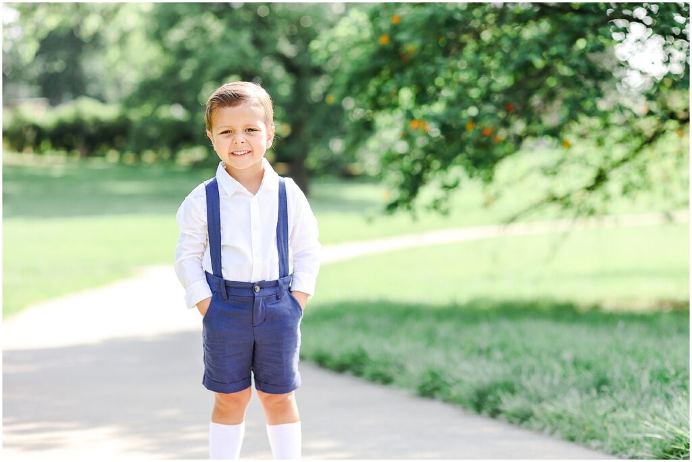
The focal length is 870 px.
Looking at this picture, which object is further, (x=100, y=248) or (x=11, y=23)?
(x=100, y=248)

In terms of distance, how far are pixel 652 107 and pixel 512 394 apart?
4.47 m

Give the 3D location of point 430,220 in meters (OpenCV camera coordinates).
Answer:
(2.49, -0.31, 25.55)

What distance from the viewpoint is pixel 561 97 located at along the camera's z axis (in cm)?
863

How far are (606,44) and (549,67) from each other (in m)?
0.61

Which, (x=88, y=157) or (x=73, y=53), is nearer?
(x=88, y=157)

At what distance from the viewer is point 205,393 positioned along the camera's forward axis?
598cm

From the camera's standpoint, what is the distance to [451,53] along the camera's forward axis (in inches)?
333

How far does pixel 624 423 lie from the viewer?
4500mm

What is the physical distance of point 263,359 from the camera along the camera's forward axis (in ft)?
11.7

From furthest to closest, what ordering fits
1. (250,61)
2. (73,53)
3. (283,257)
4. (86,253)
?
(73,53)
(250,61)
(86,253)
(283,257)

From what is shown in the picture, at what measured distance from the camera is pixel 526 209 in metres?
9.66

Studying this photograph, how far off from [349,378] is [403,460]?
218 cm

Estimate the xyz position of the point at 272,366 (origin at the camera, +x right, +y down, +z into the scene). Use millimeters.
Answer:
(-301, 555, 3561)

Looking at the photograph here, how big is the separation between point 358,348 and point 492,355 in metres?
1.06

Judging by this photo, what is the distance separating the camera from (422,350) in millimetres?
6723

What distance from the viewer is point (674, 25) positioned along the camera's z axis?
6684mm

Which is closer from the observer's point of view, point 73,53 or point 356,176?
point 356,176

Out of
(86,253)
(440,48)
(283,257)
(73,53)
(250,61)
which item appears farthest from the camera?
(73,53)

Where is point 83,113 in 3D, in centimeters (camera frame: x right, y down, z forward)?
(-1510, -678, 4994)

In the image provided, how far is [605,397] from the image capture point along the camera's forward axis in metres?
4.98

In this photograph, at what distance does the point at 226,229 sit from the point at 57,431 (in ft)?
7.23

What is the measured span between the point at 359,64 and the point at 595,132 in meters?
2.82
